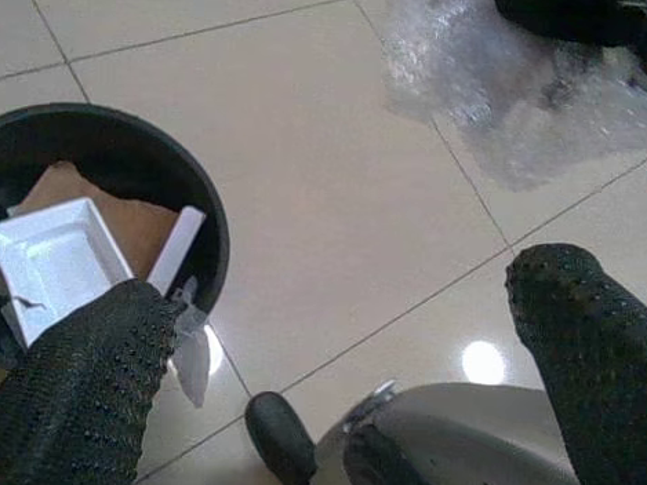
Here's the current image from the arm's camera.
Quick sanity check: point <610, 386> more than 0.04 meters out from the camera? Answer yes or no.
yes
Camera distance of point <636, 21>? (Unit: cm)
About 22.4 centimeters.
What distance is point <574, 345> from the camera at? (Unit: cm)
Estimated at 8.2 centimeters.
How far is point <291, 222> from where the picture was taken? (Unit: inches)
Somewhere near 30.1 inches.
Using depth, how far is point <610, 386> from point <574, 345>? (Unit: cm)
roughly 0.9 centimeters
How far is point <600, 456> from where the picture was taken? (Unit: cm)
It's about 7.7 centimeters away.
